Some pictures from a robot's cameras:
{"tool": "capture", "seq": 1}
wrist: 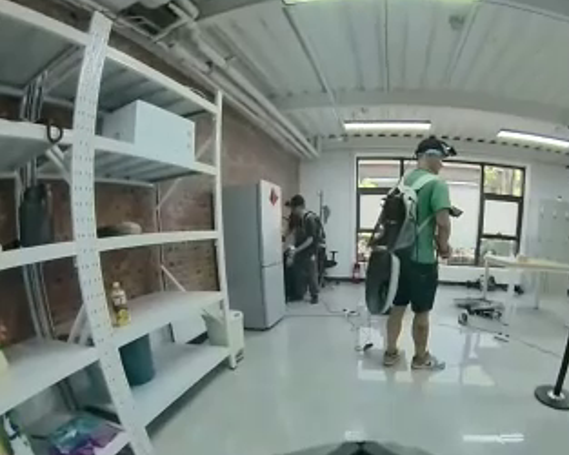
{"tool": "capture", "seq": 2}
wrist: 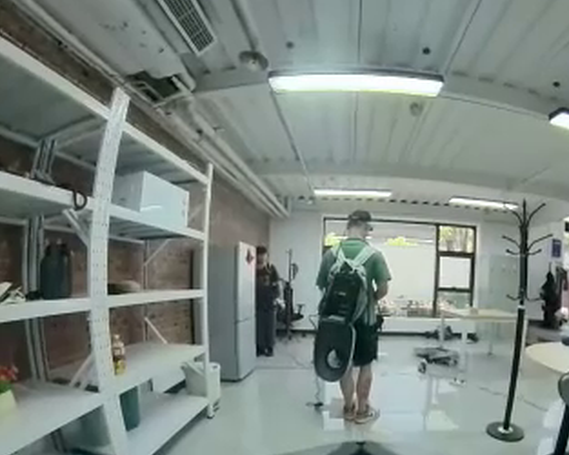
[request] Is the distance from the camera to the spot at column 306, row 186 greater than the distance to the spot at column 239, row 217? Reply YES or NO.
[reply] YES
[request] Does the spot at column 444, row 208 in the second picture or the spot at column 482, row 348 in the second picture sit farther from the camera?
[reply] the spot at column 444, row 208 in the second picture
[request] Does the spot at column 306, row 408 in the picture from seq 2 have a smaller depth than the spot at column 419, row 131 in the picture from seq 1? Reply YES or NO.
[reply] YES
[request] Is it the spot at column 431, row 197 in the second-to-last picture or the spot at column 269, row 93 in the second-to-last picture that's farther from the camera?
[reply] the spot at column 269, row 93 in the second-to-last picture
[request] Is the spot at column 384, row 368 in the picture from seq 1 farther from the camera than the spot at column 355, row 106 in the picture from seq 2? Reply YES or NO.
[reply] NO
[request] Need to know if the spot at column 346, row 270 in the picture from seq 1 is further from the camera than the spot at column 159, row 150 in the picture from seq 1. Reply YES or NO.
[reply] YES
